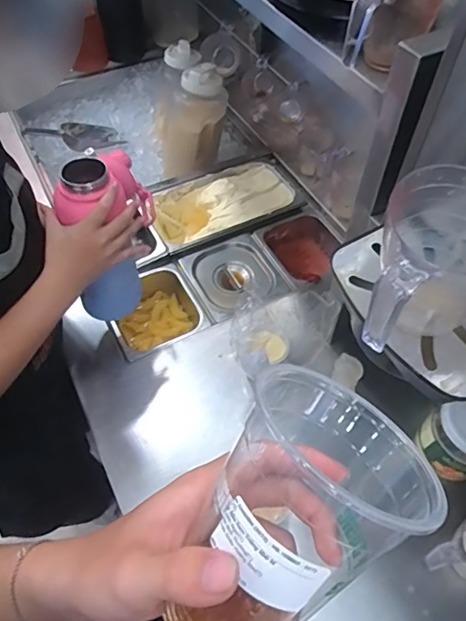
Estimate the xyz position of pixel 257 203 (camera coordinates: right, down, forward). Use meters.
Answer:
(0.051, -0.222, 1.033)

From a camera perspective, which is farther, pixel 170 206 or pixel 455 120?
pixel 170 206

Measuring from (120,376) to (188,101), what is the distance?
586mm

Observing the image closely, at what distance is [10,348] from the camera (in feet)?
1.87

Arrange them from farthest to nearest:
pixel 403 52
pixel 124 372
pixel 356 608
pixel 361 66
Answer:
pixel 124 372, pixel 356 608, pixel 361 66, pixel 403 52

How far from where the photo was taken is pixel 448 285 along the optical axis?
1.259 feet

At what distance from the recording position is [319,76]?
1.05 m

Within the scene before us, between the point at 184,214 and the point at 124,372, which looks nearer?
the point at 124,372

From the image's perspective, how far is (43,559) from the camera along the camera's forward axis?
290mm

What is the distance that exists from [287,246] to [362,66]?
1.763ft

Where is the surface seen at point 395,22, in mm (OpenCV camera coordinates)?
(161, -287, 487)

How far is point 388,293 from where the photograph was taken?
0.34 metres

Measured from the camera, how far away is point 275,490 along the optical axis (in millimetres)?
294

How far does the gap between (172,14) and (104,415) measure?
1047mm

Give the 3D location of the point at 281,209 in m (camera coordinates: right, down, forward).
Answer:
(0.100, -0.208, 1.025)

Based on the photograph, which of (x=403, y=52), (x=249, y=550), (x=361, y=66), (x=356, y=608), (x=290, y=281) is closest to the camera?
(x=249, y=550)

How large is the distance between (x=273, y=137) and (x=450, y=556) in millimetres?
908

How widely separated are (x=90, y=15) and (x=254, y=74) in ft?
1.38

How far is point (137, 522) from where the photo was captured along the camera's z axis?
0.861ft

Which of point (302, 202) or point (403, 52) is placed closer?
point (403, 52)

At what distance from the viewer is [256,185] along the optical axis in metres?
1.06

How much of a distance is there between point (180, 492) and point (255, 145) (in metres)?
1.01

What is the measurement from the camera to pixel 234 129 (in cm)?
121.5
